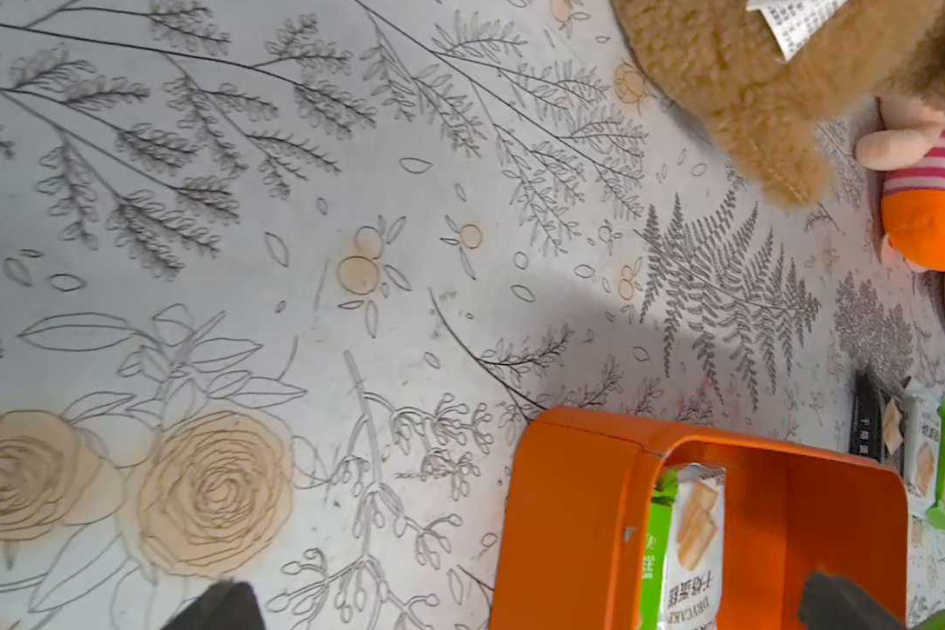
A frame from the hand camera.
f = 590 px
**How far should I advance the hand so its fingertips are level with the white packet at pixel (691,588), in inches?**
3.7 in.

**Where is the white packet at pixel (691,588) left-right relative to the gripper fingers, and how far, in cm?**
Right 6.9 cm.

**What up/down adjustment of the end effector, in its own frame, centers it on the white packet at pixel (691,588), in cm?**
Down 12.4 cm.

